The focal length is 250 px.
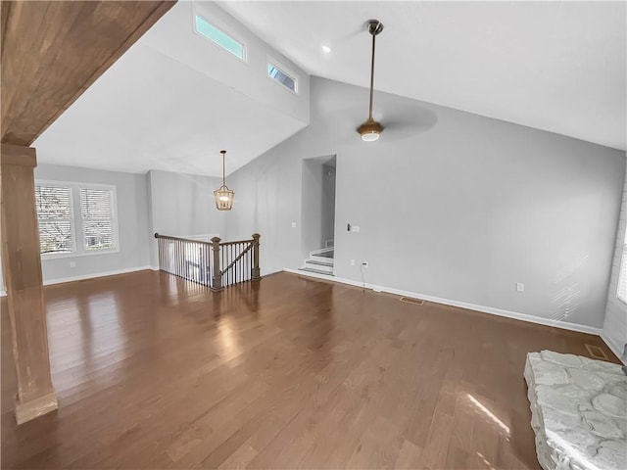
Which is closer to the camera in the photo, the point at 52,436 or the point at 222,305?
the point at 52,436

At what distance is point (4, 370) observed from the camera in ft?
8.05

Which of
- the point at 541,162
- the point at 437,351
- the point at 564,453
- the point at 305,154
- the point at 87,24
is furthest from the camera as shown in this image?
the point at 305,154

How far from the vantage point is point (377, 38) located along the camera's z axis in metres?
2.49

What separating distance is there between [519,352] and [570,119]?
2.63 metres

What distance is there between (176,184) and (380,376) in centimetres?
665

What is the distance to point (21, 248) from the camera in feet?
5.98

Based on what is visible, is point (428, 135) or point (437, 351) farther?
point (428, 135)

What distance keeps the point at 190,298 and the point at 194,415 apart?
2759 millimetres

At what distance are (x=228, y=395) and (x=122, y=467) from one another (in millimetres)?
760

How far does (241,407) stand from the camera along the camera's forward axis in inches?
79.9

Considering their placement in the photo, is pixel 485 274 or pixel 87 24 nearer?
pixel 87 24

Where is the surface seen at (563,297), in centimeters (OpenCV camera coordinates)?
(348, 86, 352)

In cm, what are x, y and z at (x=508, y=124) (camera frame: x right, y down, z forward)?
(286, -161, 370)

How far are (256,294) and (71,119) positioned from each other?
3.97 m

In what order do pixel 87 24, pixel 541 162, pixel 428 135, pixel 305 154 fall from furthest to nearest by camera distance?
pixel 305 154 → pixel 428 135 → pixel 541 162 → pixel 87 24

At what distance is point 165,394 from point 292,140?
5464 millimetres

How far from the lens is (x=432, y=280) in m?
4.50

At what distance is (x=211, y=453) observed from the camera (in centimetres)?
165

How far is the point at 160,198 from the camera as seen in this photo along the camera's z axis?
6.43 metres

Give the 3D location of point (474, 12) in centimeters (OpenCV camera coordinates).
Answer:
(104, -144, 164)

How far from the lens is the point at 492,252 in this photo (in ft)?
12.9

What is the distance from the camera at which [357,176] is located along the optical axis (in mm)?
5211
